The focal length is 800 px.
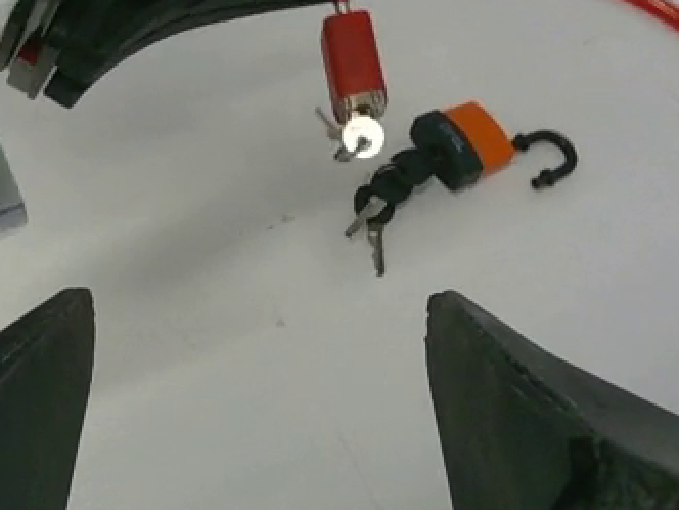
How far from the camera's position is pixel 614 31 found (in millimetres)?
532

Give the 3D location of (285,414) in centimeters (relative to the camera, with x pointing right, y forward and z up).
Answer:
(-2.6, 37.9, -7.4)

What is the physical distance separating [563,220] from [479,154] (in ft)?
0.197

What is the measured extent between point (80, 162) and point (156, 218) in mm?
56

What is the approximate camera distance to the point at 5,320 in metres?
0.382

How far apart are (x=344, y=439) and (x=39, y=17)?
23.9 cm

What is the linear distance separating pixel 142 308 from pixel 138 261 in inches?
1.06

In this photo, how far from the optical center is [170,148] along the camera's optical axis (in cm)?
44.3

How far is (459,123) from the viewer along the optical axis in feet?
1.466

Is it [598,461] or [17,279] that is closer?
[598,461]

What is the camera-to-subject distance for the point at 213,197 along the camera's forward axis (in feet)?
1.417

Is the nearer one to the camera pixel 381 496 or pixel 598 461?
pixel 598 461

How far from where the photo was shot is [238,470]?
0.364m

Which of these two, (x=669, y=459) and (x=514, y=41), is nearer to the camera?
(x=669, y=459)

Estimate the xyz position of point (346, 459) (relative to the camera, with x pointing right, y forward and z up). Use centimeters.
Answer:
(0.3, 37.3, -9.3)

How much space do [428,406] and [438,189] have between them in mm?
126

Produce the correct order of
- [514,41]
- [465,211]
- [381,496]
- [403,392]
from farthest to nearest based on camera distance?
[514,41], [465,211], [403,392], [381,496]

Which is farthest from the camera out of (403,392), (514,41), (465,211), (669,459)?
(514,41)

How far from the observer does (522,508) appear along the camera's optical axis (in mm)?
101

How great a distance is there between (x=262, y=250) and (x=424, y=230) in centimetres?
8.9

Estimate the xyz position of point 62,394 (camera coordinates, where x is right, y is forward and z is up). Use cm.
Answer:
(-4.5, 12.7, -2.2)

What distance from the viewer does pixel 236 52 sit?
48.4 cm

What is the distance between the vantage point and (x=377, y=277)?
0.421 meters
